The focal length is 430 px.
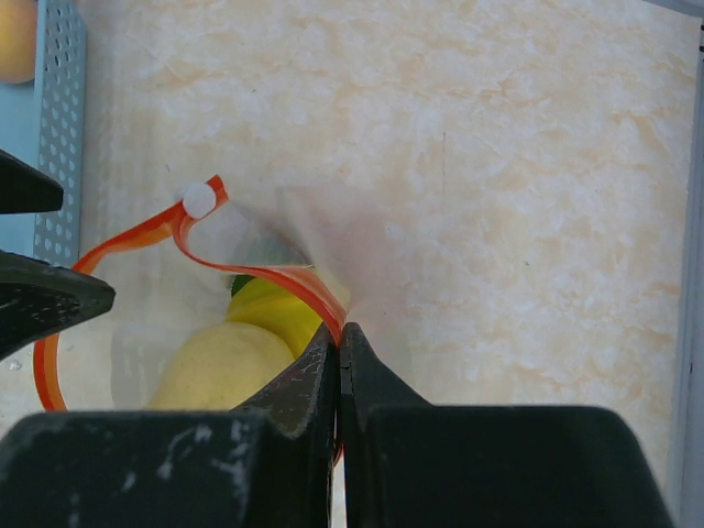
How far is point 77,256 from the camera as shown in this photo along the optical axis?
1.199 feet

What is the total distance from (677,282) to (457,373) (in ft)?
0.848

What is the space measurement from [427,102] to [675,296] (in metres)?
0.324

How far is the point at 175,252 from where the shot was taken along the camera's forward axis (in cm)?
38.0

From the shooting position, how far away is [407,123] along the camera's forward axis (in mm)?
430

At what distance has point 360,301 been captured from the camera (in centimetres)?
39.4

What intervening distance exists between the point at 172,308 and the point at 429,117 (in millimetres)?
306

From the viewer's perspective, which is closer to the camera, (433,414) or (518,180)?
(433,414)

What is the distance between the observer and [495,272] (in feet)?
1.366

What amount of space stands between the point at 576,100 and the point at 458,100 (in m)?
0.135

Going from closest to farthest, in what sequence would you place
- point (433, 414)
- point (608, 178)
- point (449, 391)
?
point (433, 414) → point (449, 391) → point (608, 178)

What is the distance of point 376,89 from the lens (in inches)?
16.98

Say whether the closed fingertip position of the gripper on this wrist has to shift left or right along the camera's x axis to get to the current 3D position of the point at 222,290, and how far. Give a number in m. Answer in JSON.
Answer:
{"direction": "left", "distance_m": 0.110}

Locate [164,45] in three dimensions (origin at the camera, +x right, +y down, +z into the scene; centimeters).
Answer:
(-18.0, -21.3, 41.0)

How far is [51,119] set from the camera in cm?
32.0

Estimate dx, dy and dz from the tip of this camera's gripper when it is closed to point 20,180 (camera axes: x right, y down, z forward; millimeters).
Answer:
(-117, -52, 6)

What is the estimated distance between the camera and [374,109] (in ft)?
1.402

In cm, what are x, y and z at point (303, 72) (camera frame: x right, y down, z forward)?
(-4.8, -19.3, 42.4)

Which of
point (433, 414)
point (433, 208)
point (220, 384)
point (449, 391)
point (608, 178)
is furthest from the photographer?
point (608, 178)

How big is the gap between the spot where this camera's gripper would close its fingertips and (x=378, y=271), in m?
0.255

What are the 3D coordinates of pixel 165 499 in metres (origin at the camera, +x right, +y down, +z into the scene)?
(-0.013, 0.016, 0.030)

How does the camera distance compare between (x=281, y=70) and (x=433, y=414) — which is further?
(x=281, y=70)

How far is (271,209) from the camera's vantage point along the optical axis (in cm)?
39.7

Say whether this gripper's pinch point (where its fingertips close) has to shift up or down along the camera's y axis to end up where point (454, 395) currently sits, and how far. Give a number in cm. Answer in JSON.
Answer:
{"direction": "down", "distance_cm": 9.6}

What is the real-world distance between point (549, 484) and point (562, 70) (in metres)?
0.537

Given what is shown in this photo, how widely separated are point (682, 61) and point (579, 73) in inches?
5.28

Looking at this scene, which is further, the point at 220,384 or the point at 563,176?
the point at 563,176
